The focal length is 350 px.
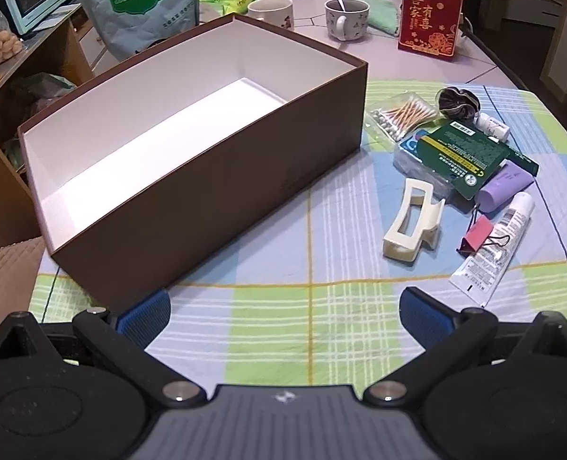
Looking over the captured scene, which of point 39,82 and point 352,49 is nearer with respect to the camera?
point 352,49

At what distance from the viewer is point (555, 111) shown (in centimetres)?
155.9

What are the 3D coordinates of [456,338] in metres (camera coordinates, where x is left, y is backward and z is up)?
(-0.043, -0.078, -0.028)

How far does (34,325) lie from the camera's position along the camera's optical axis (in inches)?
3.06

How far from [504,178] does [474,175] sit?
0.154 feet

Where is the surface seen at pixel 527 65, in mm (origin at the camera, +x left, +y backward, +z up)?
(-1752, -1864, 1138)

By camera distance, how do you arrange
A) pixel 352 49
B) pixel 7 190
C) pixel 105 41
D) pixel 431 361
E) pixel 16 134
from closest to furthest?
pixel 431 361 < pixel 105 41 < pixel 352 49 < pixel 7 190 < pixel 16 134

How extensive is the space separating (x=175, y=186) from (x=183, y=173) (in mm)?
12

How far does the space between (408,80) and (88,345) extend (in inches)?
22.49

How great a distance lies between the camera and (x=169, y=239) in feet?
0.966

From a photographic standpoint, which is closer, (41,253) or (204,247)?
(204,247)

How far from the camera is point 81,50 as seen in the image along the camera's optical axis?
39.87 inches

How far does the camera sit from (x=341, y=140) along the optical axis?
0.381 m

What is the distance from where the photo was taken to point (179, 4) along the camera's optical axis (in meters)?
0.413

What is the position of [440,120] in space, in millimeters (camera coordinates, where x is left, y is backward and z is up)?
(-220, -439, 149)

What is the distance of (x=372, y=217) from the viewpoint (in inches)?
14.14

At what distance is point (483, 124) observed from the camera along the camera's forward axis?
1.339 feet

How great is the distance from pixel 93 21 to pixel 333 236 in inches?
17.88

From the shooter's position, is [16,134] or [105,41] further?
[16,134]

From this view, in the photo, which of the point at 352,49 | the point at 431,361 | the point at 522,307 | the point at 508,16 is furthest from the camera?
the point at 508,16

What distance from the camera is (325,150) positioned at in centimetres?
37.2

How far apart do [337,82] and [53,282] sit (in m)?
0.379

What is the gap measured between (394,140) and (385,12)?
1.426ft
